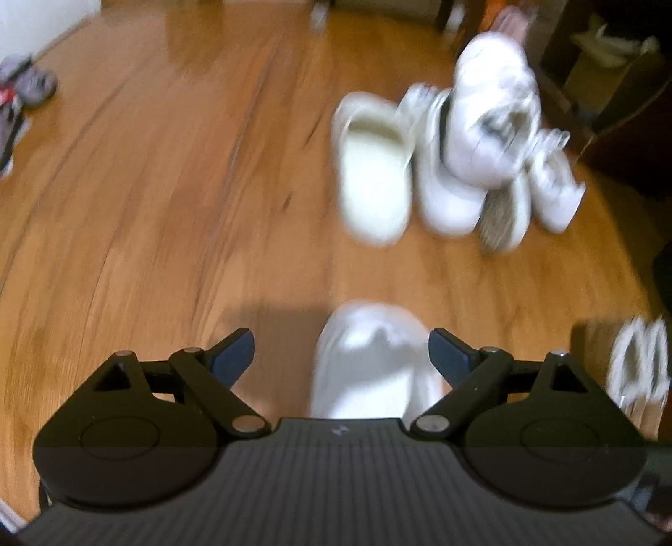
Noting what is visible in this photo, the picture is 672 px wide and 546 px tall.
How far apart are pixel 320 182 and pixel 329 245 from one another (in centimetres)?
10.2

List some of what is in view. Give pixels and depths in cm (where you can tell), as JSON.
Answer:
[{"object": "white clog", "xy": [373, 360]}, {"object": "wood floor", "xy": [167, 209], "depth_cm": 36.0}]

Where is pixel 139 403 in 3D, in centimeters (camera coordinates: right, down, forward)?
(-4.8, 3.4, 5.9)

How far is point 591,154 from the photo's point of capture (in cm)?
51.5

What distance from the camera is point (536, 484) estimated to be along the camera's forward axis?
3.7 centimetres

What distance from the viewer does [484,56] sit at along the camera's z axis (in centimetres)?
30.4

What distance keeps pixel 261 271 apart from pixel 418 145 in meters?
0.242

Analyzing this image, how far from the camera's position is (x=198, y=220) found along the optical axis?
0.357 m

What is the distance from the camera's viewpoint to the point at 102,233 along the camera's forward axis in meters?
0.327

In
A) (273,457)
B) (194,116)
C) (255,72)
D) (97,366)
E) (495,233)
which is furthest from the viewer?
(255,72)

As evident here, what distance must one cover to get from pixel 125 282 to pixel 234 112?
340 millimetres

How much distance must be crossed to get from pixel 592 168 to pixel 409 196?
0.568 m

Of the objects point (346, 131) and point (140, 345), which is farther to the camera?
point (346, 131)

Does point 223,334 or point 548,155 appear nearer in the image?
point 223,334

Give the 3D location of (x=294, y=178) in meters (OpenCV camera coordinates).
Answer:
(-0.060, -0.115, 0.411)

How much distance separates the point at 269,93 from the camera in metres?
0.522

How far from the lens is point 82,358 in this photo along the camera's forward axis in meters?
0.246

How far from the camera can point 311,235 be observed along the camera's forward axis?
365mm
